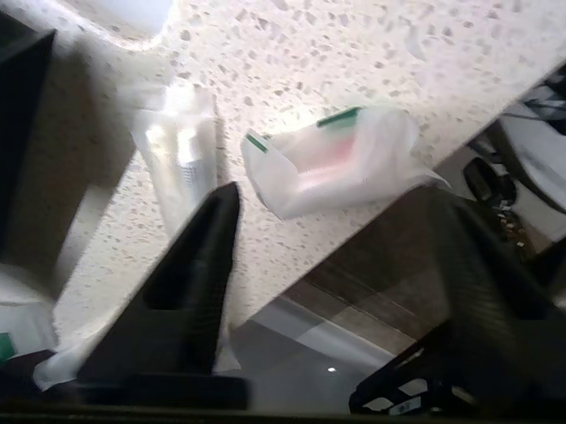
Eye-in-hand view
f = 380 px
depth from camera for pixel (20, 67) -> 0.148 meters
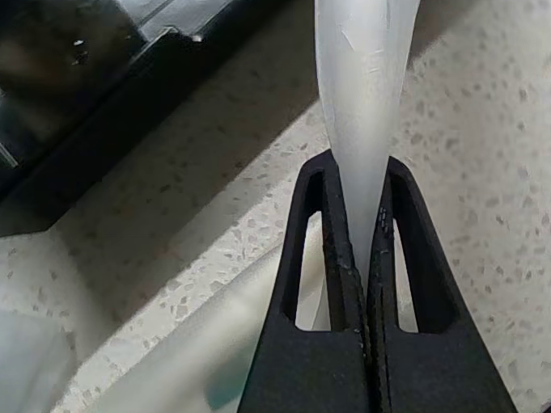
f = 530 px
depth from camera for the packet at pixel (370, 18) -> 0.112 meters
